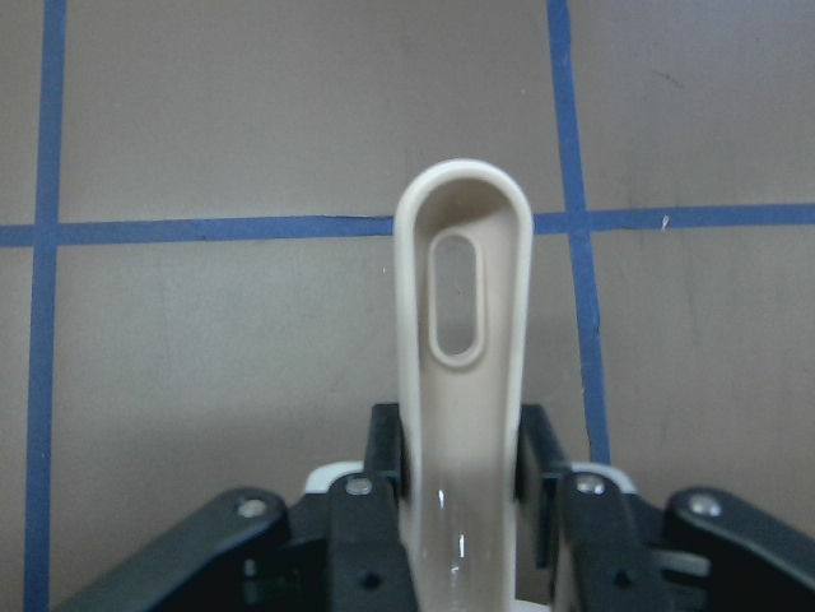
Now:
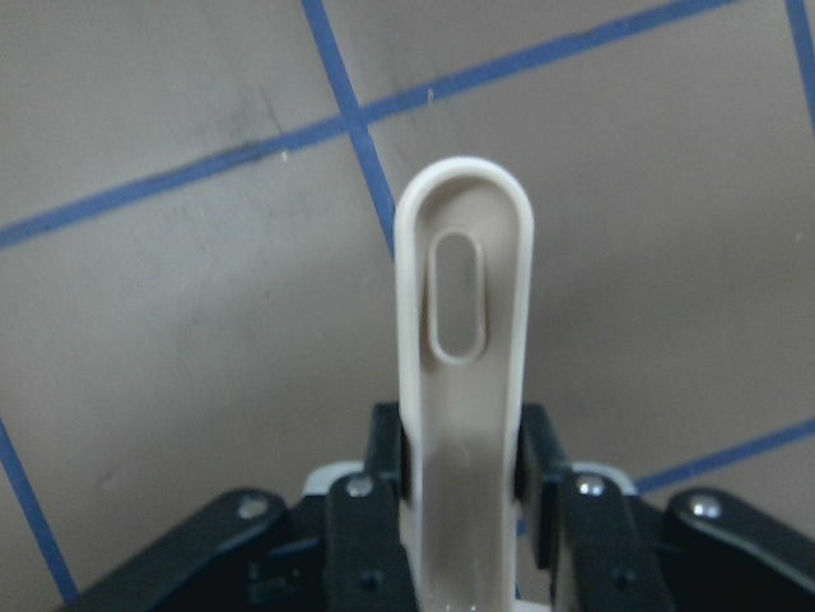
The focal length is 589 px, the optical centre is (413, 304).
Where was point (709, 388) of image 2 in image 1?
out of view
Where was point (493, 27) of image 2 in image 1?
[742, 175]
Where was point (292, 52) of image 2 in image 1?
[530, 140]
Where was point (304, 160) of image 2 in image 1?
hidden
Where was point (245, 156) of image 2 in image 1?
hidden
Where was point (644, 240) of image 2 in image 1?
out of view
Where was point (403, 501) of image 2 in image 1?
moved
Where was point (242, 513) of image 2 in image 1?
on the gripper
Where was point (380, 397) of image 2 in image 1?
hidden
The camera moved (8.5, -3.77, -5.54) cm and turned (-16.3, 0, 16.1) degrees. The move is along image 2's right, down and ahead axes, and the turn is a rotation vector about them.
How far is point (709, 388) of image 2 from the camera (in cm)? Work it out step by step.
Match in image 1: out of view, so can't triangulate
Estimated depth ≈ 32.8 cm
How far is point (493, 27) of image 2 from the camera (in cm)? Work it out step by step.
Match in image 1: (742, 175)
Lens distortion: small
Corrected for the turn = (742, 175) rotated by (16.3, 0, -16.1) degrees = (707, -120)
Parallax in x = 707 − 493 = 214 px
Pixels from centre = 707 − 413 = 294 px
Depth = (focal length × move right − pixels from centre × move ahead) ÷ parallax = (589 × 8.5 − 294 × (-5.54)) ÷ 214 = (5006.5 − (-1628.76)) ÷ 214 = 6635.26 ÷ 214 = 31.0 cm
